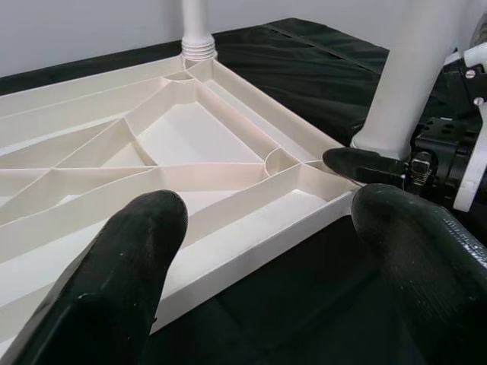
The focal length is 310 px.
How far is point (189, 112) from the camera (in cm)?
33.9
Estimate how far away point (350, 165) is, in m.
0.24
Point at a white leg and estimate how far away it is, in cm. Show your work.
Pixel: (428, 32)
Edge pixels: (386, 63), (434, 82)
Size in pixels = √((434 - 386)² + (82 - 63)²) = 52 px
Actual size ≈ 3.5 cm
Distance from the camera = focal length · actual size / size in pixels = 310 · 3.5 / 52 = 20.9 cm
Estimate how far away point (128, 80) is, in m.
0.36
